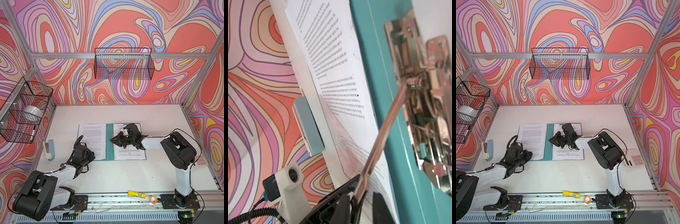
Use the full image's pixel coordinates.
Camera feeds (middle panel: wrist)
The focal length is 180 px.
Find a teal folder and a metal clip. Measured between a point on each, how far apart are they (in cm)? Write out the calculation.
Teal folder: at (378, 25), depth ≈ 10.9 cm
Metal clip: at (431, 107), depth ≈ 8.7 cm
Offset across the image ≈ 5.2 cm
Depth offset = 10.9 - 8.7 = 2.2 cm
Straight-line distance = √(offset across the image² + depth offset²) = √(5.2² + 2.2²) = 5.6 cm
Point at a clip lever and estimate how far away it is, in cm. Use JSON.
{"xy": [383, 133], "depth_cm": 9.6}
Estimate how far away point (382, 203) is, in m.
0.08
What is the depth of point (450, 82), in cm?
7.6
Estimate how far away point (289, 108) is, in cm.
59.7
